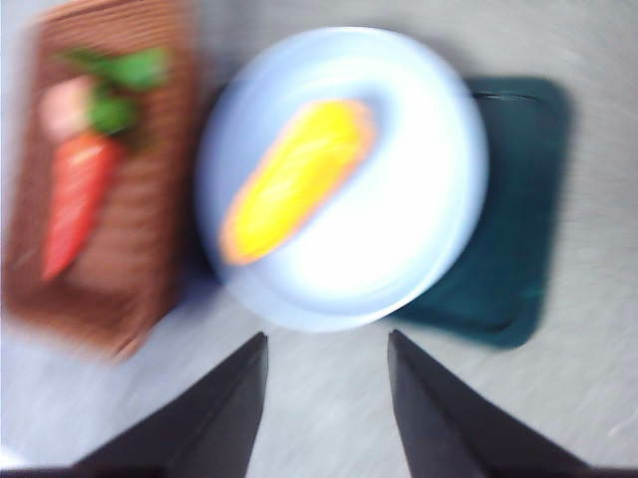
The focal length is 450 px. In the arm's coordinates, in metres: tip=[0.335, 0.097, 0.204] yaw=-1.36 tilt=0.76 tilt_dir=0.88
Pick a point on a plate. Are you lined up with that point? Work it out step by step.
Plate: pixel (428, 228)
Where the gripper would land, going straight down: (471, 337)
Gap right in the picture ≈ -0.020 m
Gap up in the picture ≈ 0.067 m
Picture right, in the arm's axes = (cos(yaw), sin(yaw)) = (cos(-1.36), sin(-1.36)) = (0.209, -0.978)
Picture up, in the arm's axes = (-sin(yaw), cos(yaw)) = (0.978, 0.209)
Move = gap right × picture right + gap up × picture up = -0.020 × (0.209, -0.978) + 0.067 × (0.978, 0.209) = (0.061, 0.034) m
Target = tip + move = (0.335, 0.097) + (0.061, 0.034) = (0.396, 0.131) m
Length of the move = √(0.061² + 0.034²) = 0.070 m
Lined up (within 0.02 m)? 0.070 ≥ 0.02, so no
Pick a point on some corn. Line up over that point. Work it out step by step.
Corn: pixel (297, 178)
Where the gripper would land, going straight down: (471, 337)
Gap right in the picture ≈ -0.088 m
Gap up in the picture ≈ 0.096 m
Picture right, in the arm's axes = (cos(yaw), sin(yaw)) = (cos(-1.36), sin(-1.36)) = (0.209, -0.978)
Picture up, in the arm's axes = (-sin(yaw), cos(yaw)) = (0.978, 0.209)
Move = gap right × picture right + gap up × picture up = -0.088 × (0.209, -0.978) + 0.096 × (0.978, 0.209) = (0.075, 0.106) m
Target = tip + move = (0.335, 0.097) + (0.075, 0.106) = (0.410, 0.203) m
Length of the move = √(0.075² + 0.106²) = 0.130 m
Lined up to begin with (within 0.02 m)? 0.130 ≥ 0.02, so no
